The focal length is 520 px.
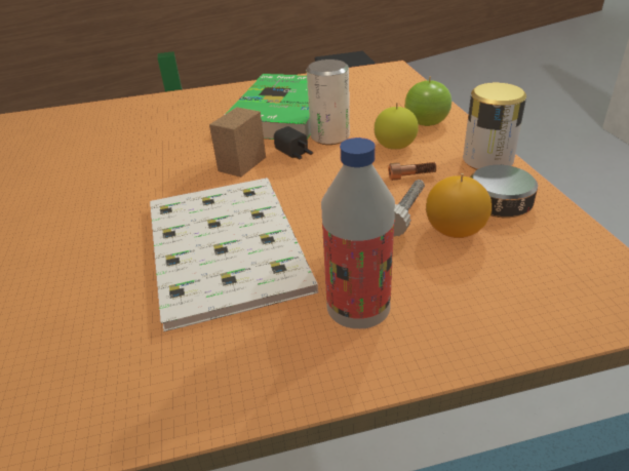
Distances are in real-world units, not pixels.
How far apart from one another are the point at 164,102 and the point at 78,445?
76.1 cm

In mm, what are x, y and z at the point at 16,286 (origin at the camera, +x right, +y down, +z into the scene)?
(-347, 60, 606)

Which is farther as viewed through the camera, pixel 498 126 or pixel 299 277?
pixel 498 126

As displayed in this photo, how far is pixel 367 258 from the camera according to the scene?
469 millimetres

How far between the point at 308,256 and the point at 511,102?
1.132ft

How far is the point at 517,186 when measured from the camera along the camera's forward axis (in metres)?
0.657

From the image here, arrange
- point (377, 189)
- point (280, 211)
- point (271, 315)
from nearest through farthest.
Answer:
point (377, 189) → point (271, 315) → point (280, 211)

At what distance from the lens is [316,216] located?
69.0cm

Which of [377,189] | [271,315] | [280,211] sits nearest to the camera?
[377,189]

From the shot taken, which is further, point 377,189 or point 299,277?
point 299,277

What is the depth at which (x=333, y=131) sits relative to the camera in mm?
835

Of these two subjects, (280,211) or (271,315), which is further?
(280,211)

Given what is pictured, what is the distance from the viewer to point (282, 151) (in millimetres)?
826

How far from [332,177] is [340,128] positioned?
10.9 centimetres

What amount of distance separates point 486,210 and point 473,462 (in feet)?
1.173

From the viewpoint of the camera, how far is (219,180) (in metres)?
0.780

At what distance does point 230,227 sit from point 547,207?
0.413 meters

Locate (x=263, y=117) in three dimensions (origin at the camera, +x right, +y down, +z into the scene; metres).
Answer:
(-0.087, -0.200, 0.878)

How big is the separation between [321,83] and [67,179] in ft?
1.384

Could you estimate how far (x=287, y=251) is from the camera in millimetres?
610

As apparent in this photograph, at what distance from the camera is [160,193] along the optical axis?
75.8 centimetres

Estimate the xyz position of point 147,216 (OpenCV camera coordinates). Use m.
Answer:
(-0.230, -0.027, 0.712)

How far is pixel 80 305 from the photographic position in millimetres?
575
